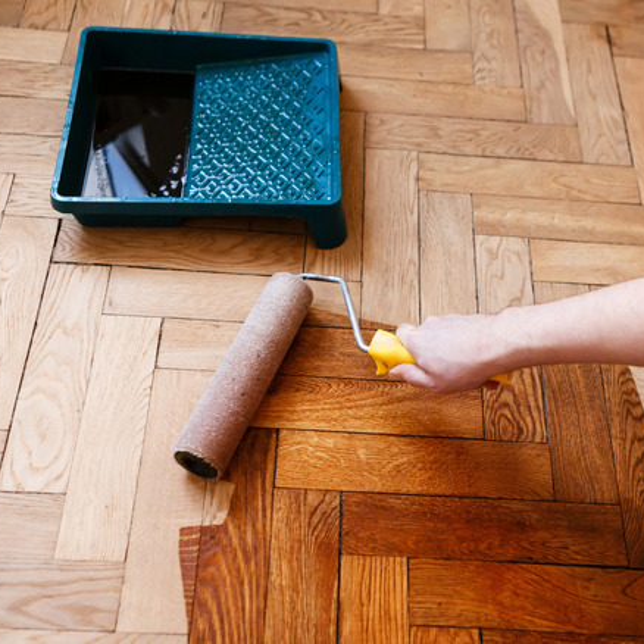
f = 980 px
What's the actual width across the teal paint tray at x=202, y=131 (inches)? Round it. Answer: That'd be about 9 in.
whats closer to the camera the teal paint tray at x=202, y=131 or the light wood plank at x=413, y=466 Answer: Closer: the light wood plank
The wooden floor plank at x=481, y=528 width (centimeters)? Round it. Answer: About 6 cm.
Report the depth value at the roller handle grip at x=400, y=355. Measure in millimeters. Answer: I'd estimate 949 mm.
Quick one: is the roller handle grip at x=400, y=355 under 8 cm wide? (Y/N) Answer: Y
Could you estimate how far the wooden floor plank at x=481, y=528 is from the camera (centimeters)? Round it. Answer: Close to 100 cm.
